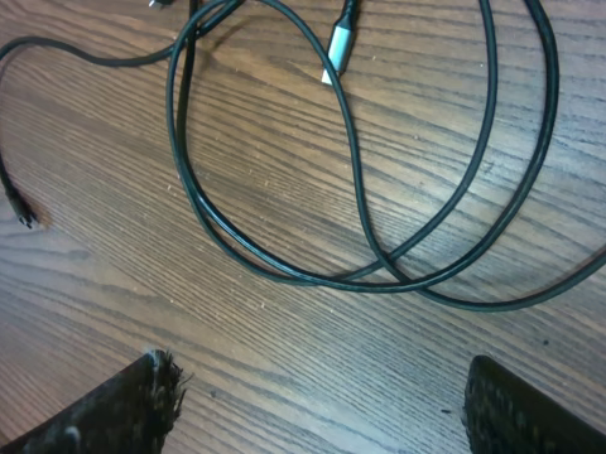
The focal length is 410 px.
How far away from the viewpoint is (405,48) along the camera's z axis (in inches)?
7.78

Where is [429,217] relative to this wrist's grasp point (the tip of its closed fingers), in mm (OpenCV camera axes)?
(56, -39, 99)

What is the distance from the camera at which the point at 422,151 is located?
0.195 metres

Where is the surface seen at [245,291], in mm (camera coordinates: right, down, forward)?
(-33, 38, 243)

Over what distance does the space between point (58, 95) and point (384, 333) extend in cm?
29.3

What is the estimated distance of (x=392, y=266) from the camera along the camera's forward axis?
0.655ft

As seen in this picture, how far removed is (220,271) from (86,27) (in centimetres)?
20.7

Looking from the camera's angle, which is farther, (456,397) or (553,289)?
(456,397)

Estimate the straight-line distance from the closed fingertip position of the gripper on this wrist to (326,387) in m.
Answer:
0.137

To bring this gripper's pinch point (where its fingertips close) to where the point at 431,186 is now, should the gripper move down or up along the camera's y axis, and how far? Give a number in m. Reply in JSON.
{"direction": "up", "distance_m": 0.054}

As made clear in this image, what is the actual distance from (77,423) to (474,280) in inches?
6.54

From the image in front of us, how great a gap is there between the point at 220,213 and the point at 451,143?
0.449 feet

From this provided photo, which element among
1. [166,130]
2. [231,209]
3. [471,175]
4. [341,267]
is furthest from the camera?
[166,130]

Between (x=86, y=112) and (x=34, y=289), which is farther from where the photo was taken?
(x=34, y=289)

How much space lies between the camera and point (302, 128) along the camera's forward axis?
8.83 inches

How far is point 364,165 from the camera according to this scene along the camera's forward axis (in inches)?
8.21

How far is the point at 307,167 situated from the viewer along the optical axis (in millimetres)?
223

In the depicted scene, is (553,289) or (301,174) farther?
(301,174)

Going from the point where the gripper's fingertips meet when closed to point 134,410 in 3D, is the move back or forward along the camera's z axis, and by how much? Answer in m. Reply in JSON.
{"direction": "back", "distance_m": 0.021}

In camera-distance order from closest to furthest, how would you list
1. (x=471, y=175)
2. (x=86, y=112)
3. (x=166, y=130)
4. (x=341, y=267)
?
(x=471, y=175)
(x=341, y=267)
(x=166, y=130)
(x=86, y=112)

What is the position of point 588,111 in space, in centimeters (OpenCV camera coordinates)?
(12.0, -4.9, 16.3)

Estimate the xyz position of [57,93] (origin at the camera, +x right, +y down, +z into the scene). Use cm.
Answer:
(-18.4, -10.0, 31.6)

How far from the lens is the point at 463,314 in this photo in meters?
0.188

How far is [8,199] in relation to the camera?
0.347 m

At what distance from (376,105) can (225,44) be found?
104 millimetres

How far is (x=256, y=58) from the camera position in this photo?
9.31 inches

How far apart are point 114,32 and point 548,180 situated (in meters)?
0.288
